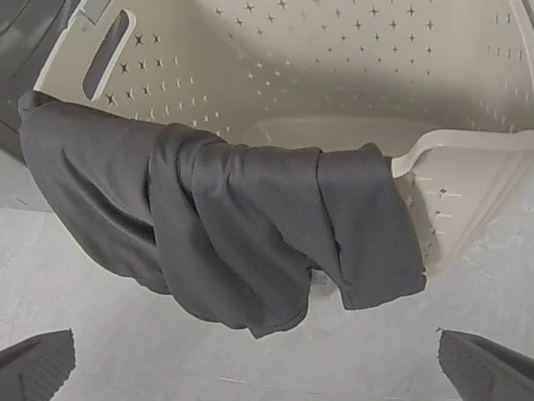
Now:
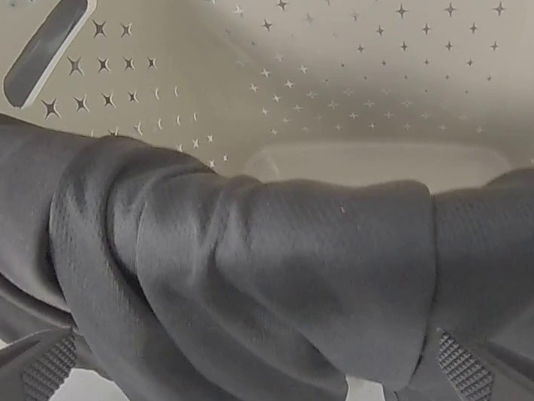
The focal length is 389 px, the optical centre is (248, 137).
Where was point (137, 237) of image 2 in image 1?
[192, 174]
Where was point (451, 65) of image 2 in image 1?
[398, 63]
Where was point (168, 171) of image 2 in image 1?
[207, 141]
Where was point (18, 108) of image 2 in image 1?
[91, 101]
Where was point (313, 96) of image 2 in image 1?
[296, 82]
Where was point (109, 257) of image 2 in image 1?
[178, 185]
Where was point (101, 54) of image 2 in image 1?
[140, 58]
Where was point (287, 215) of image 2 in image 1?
[260, 162]
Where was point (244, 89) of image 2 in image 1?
[243, 76]
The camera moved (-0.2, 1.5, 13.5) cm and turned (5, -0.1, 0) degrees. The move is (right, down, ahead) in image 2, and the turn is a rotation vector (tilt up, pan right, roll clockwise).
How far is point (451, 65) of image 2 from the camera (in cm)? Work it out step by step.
In image 1: (398, 63)
Lens distortion: too large to triangulate
Depth by eye ≈ 33.9 cm
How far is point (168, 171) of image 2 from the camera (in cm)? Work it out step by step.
In image 1: (207, 141)
Lens distortion: small
Corrected for the turn = (207, 141) rotated by (-5, 0.1, 0) degrees = (207, 175)
Disparity in x = 207 − 168 = 39 px
Pixels from centre = 207 − 248 = -41 px
Depth = (focal length × move right − pixels from centre × move ahead) ÷ disparity = (389 × (-0.2) − (-41) × 13.5) ÷ 39 = (-77.8 − (-553.5)) ÷ 39 = 475.7 ÷ 39 = 12.2 cm
